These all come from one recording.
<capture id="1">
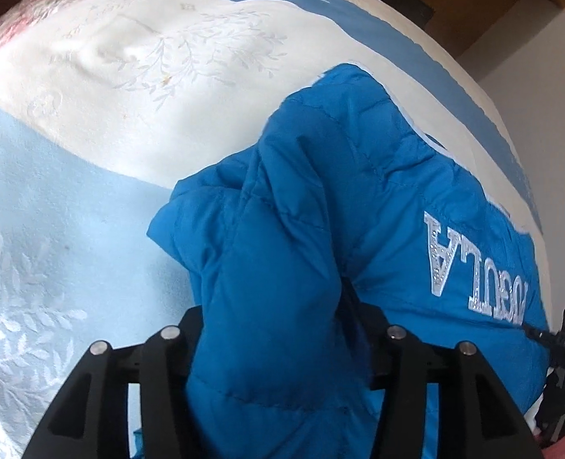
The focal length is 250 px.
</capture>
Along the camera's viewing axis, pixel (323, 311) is 8 centimetres out.
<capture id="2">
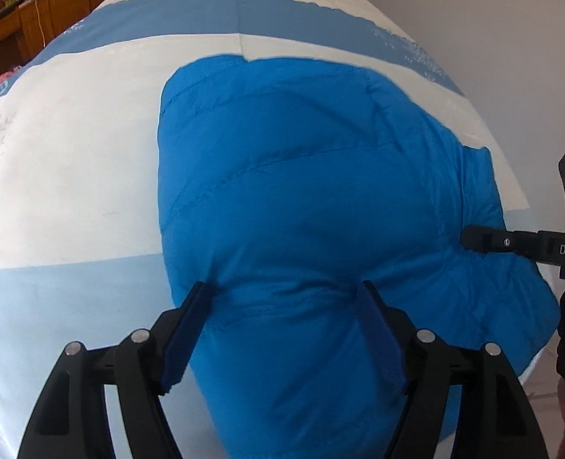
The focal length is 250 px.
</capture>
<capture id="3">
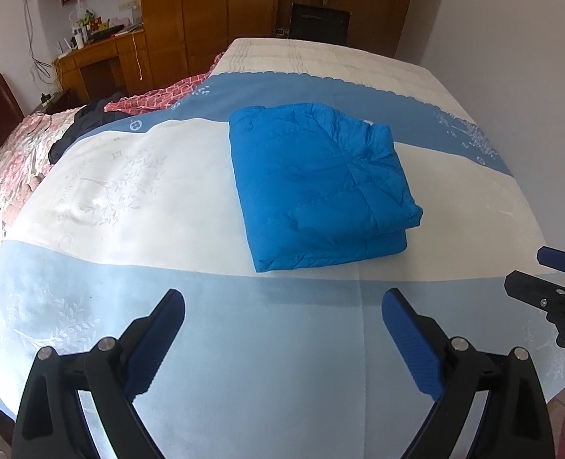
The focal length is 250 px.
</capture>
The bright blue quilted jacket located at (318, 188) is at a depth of 29 centimetres.
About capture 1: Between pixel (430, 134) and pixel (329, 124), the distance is 23 centimetres.
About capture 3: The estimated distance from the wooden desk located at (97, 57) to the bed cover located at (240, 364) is 256 centimetres.
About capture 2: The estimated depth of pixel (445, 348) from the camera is 6 centimetres.
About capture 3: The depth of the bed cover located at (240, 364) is 25 centimetres.
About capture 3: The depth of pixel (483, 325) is 28 centimetres.
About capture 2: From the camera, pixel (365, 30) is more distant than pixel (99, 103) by 25 centimetres.
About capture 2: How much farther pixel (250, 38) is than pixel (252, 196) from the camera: 16 centimetres.
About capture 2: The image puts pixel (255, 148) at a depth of 13 centimetres.
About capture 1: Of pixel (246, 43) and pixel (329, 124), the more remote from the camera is pixel (246, 43).
